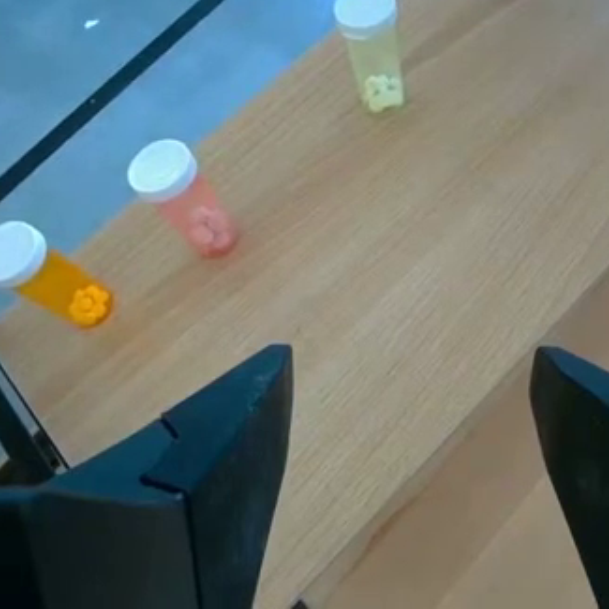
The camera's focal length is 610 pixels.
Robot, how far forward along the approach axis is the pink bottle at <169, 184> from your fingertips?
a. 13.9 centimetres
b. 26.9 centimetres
a
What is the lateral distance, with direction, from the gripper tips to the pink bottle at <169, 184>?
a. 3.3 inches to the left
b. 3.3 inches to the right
a
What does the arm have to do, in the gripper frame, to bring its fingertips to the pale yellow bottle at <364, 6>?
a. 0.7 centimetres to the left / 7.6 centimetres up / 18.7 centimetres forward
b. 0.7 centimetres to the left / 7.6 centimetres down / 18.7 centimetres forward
a
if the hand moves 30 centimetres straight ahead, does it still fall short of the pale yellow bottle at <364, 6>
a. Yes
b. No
b
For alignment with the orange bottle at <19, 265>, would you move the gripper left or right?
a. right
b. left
b
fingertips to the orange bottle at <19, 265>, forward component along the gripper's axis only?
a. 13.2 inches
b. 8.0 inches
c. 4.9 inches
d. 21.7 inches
c
